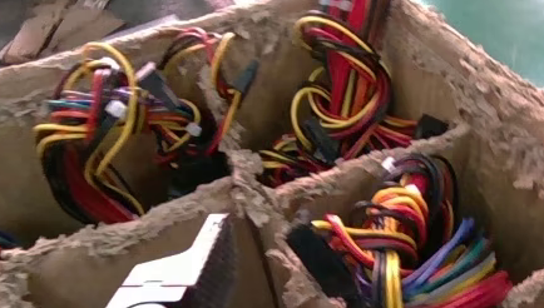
- Measure the surface at <44, 222> to the surface at <45, 304>, straight line.
Options: 18.0 cm | 5.9 cm | 12.4 cm | 8.6 cm
- 8.6 cm
- What's the camera's distance to the surface at <204, 82>?
Options: 75.6 cm | 25.5 cm | 130.3 cm | 43.9 cm
- 25.5 cm
- The surface at <28, 173> is how far from the camera?
Options: 27.1 cm | 59.2 cm | 129.4 cm | 283.0 cm
- 27.1 cm
- Please tell me the depth of the surface at <44, 222> as seen from the camera.
Options: 42.1 cm | 61.9 cm | 19.4 cm | 28.6 cm
- 28.6 cm
- How far is the surface at <41, 229> from me, looking through this camera?
Options: 18.9 cm | 43.7 cm | 66.5 cm | 28.7 cm
- 28.7 cm
- Tell me the distance from the viewpoint to the surface at <45, 304>.
Options: 4.7 cm | 20.8 cm | 12.7 cm | 7.7 cm
- 20.8 cm
- Estimate the camera's range to the surface at <25, 202>.
Options: 56.5 cm | 27.8 cm
- 27.8 cm
